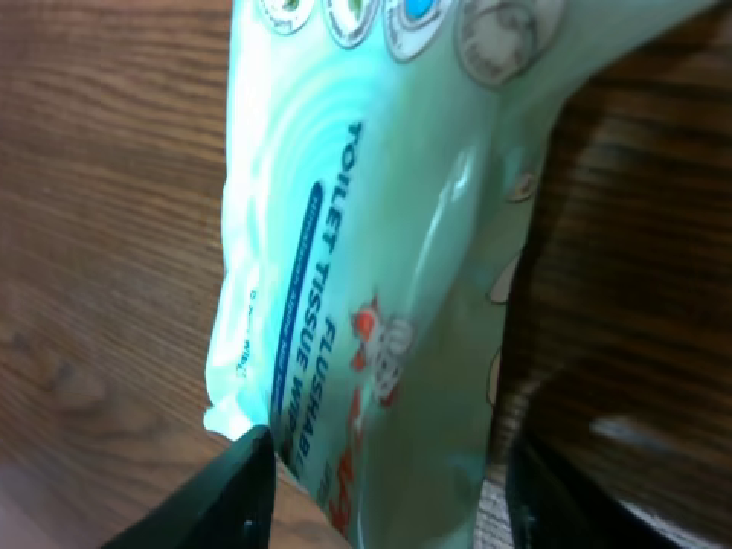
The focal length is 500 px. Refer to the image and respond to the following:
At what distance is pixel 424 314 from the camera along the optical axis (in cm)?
7.1

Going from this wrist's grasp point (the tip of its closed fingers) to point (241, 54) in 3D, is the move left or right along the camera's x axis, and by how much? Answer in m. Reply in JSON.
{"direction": "left", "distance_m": 0.026}

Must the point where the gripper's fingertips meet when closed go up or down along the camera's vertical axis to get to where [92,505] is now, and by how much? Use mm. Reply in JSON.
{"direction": "down", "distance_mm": 67}

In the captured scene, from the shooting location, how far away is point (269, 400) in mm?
92

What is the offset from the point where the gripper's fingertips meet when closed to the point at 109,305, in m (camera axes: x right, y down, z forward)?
(-0.092, -0.024, 0.079)

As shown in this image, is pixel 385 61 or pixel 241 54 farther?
pixel 241 54

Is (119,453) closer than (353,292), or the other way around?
(353,292)

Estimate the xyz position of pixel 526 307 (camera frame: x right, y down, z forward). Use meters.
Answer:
(0.030, 0.006, 0.091)

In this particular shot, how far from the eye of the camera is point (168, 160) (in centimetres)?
13.8

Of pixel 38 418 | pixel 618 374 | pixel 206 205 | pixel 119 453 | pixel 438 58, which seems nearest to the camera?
pixel 438 58

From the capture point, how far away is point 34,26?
15.8cm

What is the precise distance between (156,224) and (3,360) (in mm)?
152

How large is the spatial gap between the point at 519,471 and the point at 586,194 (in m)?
0.049

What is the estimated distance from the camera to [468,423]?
8.1cm

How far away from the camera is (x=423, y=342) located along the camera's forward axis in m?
0.074

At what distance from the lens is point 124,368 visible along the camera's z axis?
17.8 centimetres

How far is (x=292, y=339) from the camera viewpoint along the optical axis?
85 millimetres

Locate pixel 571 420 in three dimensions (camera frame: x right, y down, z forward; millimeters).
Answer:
(39, 28, 92)

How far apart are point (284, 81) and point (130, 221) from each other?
9.6cm

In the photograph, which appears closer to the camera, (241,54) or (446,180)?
(446,180)

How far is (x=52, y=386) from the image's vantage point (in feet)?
0.706

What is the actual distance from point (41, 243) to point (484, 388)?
18.0 cm

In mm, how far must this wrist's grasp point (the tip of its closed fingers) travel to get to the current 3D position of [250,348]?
34

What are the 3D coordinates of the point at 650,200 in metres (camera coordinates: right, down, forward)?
(0.045, -0.012, 0.076)

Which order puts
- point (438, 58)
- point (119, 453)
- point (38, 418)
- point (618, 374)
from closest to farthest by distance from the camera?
1. point (438, 58)
2. point (618, 374)
3. point (119, 453)
4. point (38, 418)

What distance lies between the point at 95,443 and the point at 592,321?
20.2 cm

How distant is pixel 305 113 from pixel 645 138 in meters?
0.053
